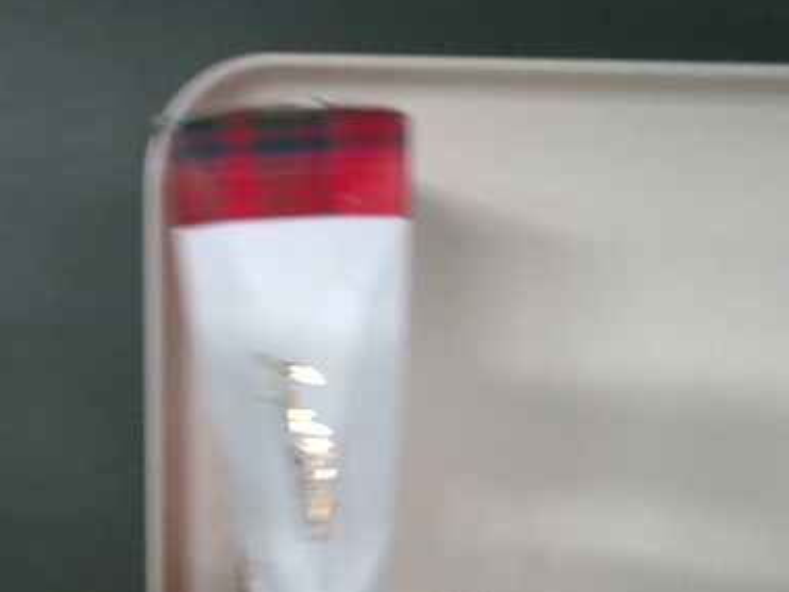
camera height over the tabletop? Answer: It's 238 millimeters up.
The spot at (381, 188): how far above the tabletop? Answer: Its height is 88 millimeters.
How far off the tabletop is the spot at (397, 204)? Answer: Its height is 87 millimeters.
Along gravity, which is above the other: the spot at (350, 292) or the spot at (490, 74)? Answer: It's the spot at (350, 292).
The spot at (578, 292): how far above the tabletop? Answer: It's 0 millimeters up.
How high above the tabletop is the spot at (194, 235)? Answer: Its height is 81 millimeters.
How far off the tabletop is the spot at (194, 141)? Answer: It's 78 millimeters up.
